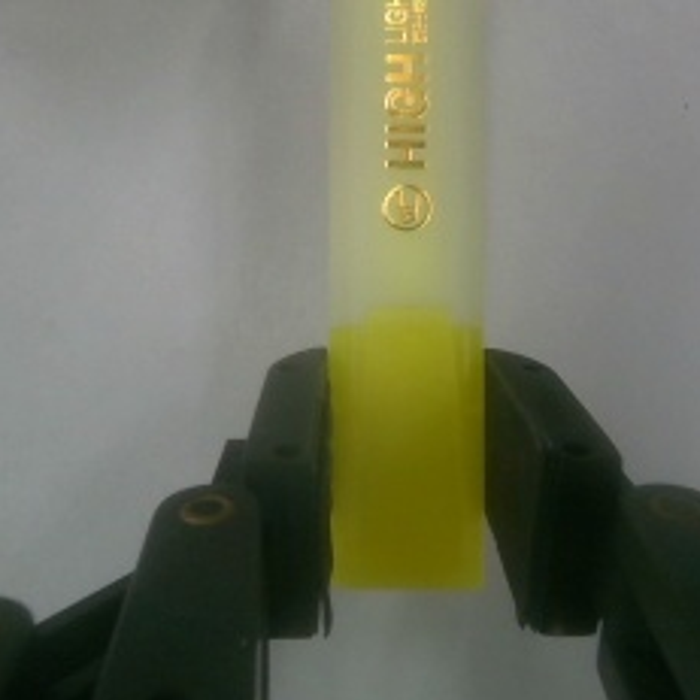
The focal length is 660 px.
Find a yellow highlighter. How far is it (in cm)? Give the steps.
Location: (407, 165)
Endpoints: (331, 293), (480, 293)
Apparent size = 480 - 331 = 149 px
True size ~ 1.9 cm
Distance from the camera = focal length * true size / apparent size = 660 * 1.9 / 149 = 8.4 cm
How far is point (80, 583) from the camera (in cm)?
12.2
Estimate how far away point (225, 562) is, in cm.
6.1
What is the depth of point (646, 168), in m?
0.149
